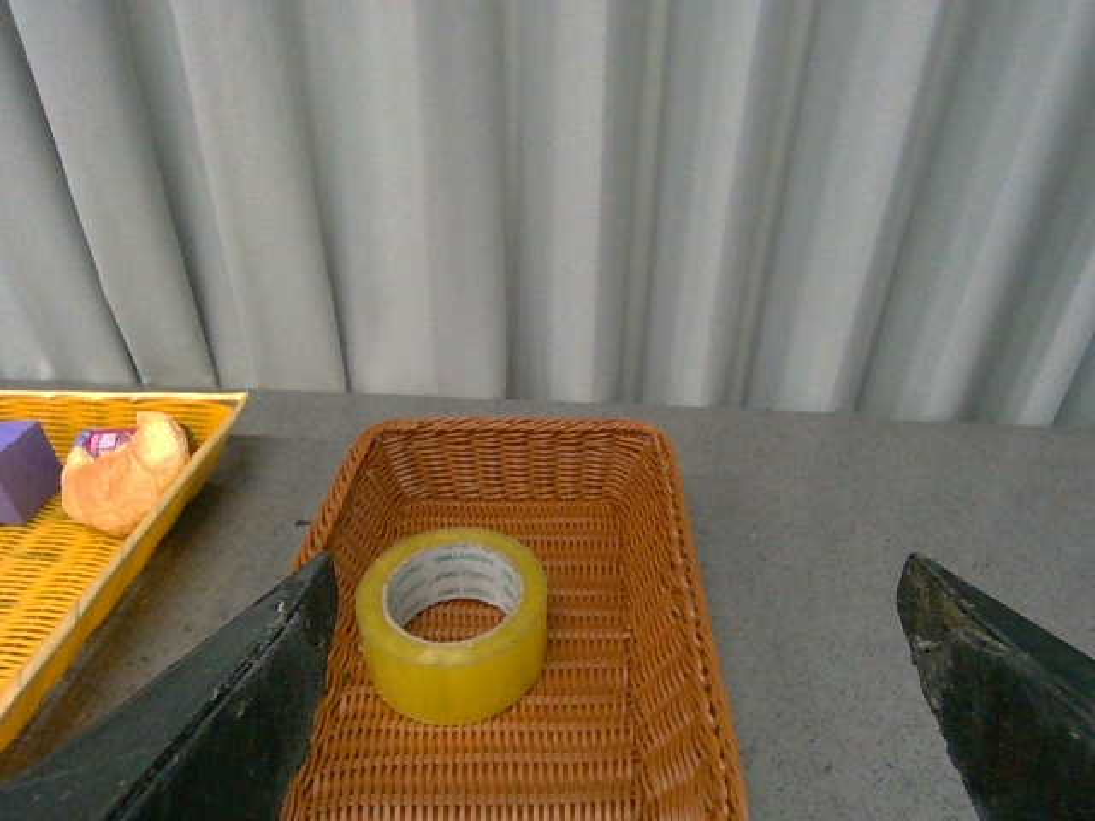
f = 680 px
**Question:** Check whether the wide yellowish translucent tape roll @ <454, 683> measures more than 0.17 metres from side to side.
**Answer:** no

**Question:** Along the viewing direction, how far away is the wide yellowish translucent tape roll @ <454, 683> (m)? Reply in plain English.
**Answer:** The wide yellowish translucent tape roll @ <454, 683> lies at roughly 0.356 metres from the camera.

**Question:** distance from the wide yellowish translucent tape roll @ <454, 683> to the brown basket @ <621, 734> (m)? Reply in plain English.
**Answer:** Taking depth into account, the wide yellowish translucent tape roll @ <454, 683> and the brown basket @ <621, 734> are 0.099 metres apart.

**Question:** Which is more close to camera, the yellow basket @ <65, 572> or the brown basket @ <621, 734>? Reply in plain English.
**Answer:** In the comparison between the yellow basket @ <65, 572> and the brown basket @ <621, 734>, the closer to the camera is the brown basket.

